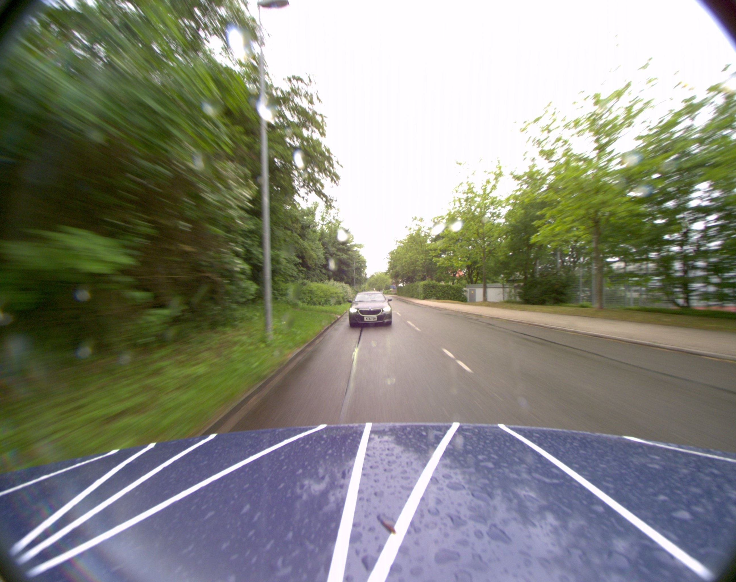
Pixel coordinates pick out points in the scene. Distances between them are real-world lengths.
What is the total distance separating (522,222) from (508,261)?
2.95 meters

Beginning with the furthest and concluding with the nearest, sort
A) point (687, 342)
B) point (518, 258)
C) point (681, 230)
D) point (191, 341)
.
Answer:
1. point (518, 258)
2. point (681, 230)
3. point (687, 342)
4. point (191, 341)

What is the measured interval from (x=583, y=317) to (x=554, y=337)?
491 centimetres

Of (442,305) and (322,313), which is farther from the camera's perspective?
(442,305)

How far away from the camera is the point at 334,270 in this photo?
3841cm

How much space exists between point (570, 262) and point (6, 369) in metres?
32.6

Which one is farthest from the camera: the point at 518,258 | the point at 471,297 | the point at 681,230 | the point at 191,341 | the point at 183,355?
the point at 471,297

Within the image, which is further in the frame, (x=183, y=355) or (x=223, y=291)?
(x=223, y=291)

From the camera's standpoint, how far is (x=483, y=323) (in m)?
12.2

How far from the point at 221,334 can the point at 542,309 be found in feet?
55.4

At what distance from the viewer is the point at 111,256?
306 cm

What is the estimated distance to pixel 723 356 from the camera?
5858 mm

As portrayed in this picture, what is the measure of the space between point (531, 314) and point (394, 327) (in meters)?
8.51

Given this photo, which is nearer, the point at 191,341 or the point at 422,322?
the point at 191,341

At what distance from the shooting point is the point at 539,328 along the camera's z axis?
1052cm

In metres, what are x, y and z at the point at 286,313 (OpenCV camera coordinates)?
(-4.10, 0.98, 12.70)

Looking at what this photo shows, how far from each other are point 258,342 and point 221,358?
1594 mm

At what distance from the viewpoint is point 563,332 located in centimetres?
948

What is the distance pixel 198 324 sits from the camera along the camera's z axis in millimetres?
5903

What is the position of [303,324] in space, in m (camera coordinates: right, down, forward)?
(-2.63, 1.23, 10.35)

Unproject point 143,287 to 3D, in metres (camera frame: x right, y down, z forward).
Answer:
(-3.36, -0.09, 3.85)

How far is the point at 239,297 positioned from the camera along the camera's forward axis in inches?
309

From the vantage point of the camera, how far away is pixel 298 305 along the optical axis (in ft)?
55.9
